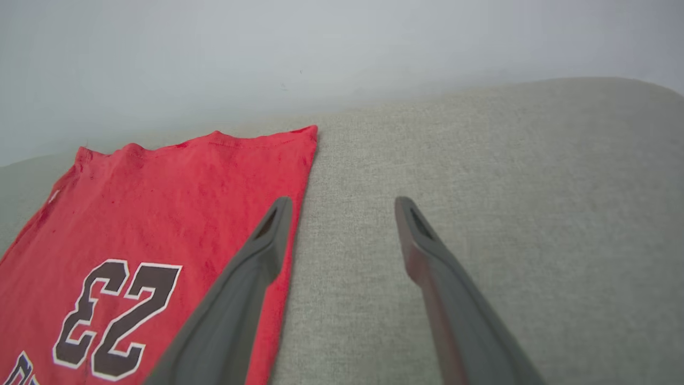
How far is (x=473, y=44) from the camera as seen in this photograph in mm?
368

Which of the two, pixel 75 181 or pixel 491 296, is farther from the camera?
pixel 75 181

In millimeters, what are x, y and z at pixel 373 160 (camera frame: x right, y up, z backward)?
(30, 27, -239)

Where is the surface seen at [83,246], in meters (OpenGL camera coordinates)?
(-0.247, -0.055, -0.239)

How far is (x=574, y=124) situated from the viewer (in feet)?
0.750

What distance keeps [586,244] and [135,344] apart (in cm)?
31.6

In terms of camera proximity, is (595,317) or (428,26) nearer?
(595,317)

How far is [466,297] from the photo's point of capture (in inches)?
2.66

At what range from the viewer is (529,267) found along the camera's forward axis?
164mm

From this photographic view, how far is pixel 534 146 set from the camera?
219 mm

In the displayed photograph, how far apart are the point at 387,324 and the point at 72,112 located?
0.672 meters

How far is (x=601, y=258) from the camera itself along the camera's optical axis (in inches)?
6.30

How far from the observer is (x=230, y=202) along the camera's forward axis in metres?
0.237

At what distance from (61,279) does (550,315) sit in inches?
15.10

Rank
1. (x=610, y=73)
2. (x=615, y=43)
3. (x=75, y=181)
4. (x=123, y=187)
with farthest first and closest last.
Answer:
1. (x=610, y=73)
2. (x=615, y=43)
3. (x=75, y=181)
4. (x=123, y=187)

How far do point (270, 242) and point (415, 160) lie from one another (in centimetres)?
17.9

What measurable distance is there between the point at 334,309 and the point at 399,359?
47 millimetres

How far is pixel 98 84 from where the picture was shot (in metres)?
0.428

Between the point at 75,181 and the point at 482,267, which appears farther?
the point at 75,181

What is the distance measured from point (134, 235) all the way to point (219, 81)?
289 mm

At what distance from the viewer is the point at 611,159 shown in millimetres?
200

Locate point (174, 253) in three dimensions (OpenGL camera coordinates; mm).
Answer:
(-139, -54, -215)

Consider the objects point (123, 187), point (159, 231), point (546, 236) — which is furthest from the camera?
point (123, 187)
